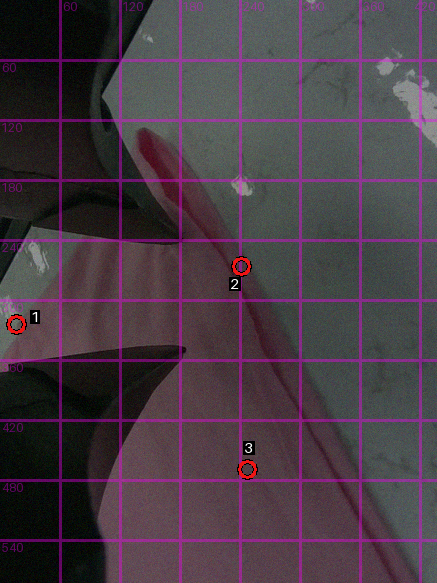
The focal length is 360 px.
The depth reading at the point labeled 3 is 6.0 inches.
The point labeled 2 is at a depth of 5.6 inches.
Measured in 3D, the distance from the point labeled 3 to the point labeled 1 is 8.6 inches.
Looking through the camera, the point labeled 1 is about 10.9 inches away.
